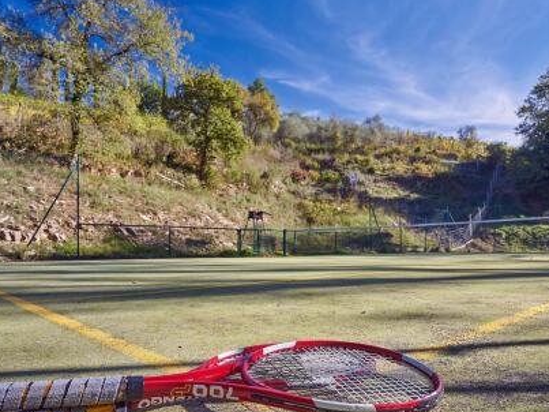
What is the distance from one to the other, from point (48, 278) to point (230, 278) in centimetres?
308

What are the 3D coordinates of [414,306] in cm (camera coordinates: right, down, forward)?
(140, 101, 402)

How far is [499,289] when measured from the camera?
5.24 meters

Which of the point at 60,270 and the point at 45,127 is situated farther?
the point at 45,127

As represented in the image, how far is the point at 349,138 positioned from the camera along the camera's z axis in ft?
161

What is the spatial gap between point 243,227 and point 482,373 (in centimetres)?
2089

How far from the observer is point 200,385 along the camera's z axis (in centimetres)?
143

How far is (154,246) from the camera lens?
16446 mm

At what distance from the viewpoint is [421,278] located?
259 inches

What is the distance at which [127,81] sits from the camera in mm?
19234

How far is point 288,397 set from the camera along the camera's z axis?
4.58ft

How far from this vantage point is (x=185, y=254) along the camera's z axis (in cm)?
1675

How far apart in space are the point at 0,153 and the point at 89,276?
15.3 meters

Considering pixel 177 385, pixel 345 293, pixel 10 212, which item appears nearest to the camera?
pixel 177 385

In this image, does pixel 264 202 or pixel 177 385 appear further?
pixel 264 202

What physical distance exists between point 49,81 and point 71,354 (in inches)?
775

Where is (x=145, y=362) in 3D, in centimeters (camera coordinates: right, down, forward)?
(-72, 86, 212)

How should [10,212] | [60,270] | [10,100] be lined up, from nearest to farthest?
[60,270] < [10,212] < [10,100]

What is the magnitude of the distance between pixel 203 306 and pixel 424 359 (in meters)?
2.26

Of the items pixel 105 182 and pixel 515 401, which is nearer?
pixel 515 401

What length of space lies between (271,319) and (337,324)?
1.82 feet

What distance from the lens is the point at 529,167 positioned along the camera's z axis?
36986 millimetres

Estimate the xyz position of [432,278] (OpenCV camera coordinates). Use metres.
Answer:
(2.55, 1.20, 6.57)
